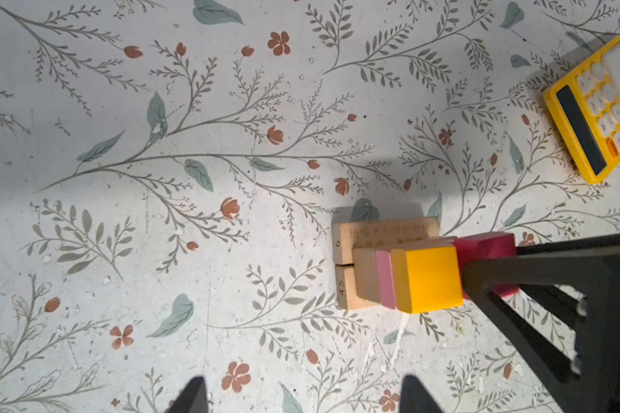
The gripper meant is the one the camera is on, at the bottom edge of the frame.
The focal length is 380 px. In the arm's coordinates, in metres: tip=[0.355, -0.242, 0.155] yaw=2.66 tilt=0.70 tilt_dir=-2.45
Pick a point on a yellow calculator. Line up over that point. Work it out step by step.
Yellow calculator: pixel (587, 112)
Going straight down, the gripper lands at: (226, 316)
Gap right in the picture ≈ 0.298 m
Gap up in the picture ≈ 0.145 m
Picture right, in the arm's axes = (cos(yaw), sin(yaw)) = (cos(2.66), sin(2.66)) = (-0.886, 0.463)
Picture up, in the arm's axes = (-sin(yaw), cos(yaw)) = (-0.463, -0.886)
Move = gap right * picture right + gap up * picture up = 0.298 * (-0.886, 0.463) + 0.145 * (-0.463, -0.886) = (-0.331, 0.010) m
Goal = tip + move = (0.355, -0.242) + (-0.331, 0.010) = (0.024, -0.232) m
Distance to move = sqrt((-0.331)^2 + 0.010^2) = 0.331 m
Already lined up (within 0.02 m)? 0.331 >= 0.02, so no
